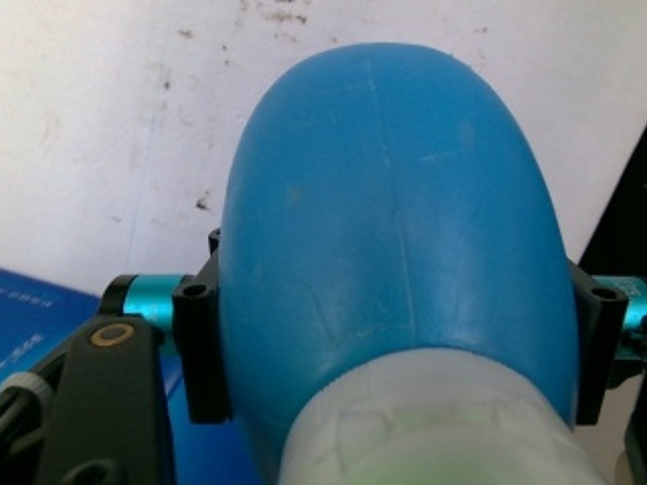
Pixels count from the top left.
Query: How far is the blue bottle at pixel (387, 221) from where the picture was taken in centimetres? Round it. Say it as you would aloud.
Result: seven centimetres
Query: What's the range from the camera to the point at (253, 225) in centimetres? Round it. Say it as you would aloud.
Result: eight centimetres
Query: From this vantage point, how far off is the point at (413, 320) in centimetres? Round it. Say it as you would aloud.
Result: seven centimetres
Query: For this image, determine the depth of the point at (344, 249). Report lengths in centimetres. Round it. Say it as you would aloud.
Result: seven centimetres
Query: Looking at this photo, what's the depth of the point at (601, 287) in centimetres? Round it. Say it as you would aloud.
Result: eight centimetres
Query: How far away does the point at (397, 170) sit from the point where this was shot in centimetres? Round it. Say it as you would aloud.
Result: seven centimetres
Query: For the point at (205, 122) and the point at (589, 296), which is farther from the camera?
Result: the point at (205, 122)
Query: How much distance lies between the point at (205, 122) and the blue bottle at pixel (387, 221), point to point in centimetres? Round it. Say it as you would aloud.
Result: twenty-three centimetres
